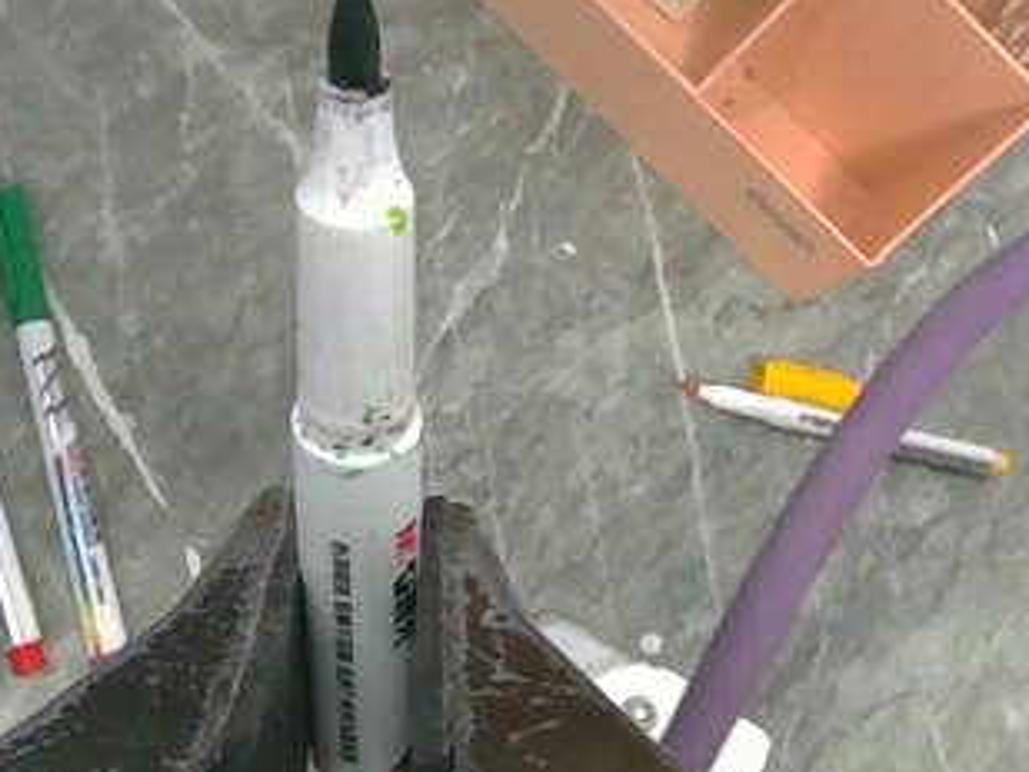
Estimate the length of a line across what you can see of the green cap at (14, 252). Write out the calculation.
Actual size ≈ 3.8 cm
Opposite edges: (1, 187), (28, 321)
Apparent size = √((28 - 1)² + (321 - 187)²) = 137 px
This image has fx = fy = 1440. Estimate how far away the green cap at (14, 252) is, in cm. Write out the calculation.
Distance = focal length · actual size / apparent size = 1440 · 3.8 / 137 = 39.9 cm
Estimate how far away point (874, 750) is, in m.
0.473
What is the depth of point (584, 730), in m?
0.084
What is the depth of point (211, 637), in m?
0.100
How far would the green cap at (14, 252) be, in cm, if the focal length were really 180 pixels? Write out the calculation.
Distance = focal length · actual size / apparent size = 180 · 3.8 / 137 = 5.0 cm
